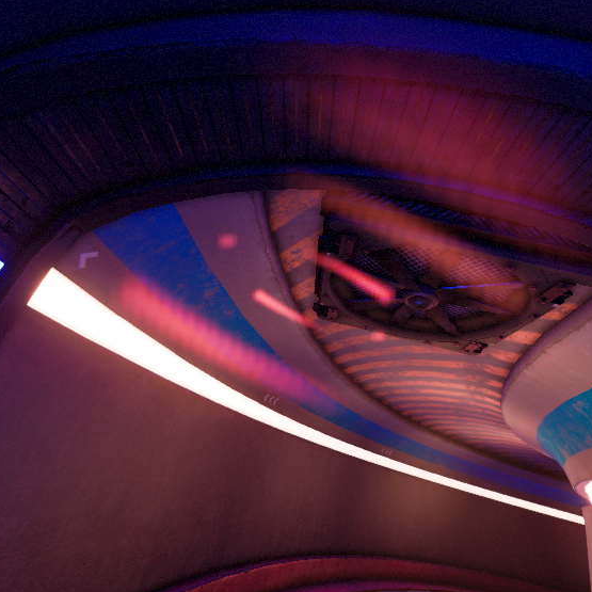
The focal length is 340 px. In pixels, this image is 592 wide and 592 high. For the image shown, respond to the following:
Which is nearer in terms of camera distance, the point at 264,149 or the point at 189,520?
the point at 264,149

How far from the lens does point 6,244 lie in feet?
17.1

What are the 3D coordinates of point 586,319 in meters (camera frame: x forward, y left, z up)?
(7.82, -6.96, -0.56)

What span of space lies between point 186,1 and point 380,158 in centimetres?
352

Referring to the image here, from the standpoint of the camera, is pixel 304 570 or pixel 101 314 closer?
pixel 101 314

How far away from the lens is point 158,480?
11487 mm

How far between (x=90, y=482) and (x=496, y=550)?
40340 millimetres

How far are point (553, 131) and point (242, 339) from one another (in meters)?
11.0

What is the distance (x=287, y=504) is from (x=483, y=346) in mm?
15631

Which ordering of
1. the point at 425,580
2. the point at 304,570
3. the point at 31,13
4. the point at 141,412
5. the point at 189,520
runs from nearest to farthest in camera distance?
the point at 31,13, the point at 141,412, the point at 189,520, the point at 304,570, the point at 425,580

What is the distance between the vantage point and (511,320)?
8.95m

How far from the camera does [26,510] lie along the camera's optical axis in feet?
23.8

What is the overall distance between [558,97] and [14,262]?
311 inches

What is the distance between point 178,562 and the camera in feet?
42.7

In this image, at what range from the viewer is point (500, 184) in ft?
19.1

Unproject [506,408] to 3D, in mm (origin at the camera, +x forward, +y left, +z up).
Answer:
(15531, -9891, -5259)

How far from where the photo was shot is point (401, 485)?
29969 millimetres

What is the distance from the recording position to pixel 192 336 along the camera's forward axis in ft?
36.5

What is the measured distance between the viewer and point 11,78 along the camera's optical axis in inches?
156

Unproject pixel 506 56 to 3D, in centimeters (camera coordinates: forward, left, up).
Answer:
(406, -259, 295)

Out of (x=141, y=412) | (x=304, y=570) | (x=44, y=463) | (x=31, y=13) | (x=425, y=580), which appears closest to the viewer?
(x=31, y=13)

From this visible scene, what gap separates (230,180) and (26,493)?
7.48m

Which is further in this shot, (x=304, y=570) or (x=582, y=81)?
(x=304, y=570)
